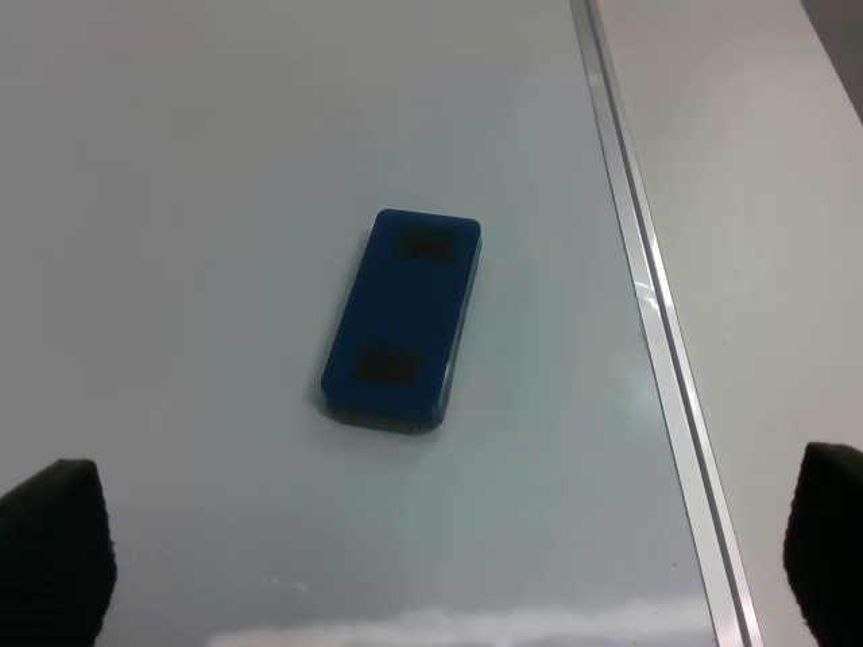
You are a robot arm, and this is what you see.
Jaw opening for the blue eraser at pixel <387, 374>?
5.9 cm
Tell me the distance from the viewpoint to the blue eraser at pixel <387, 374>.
38.1 cm
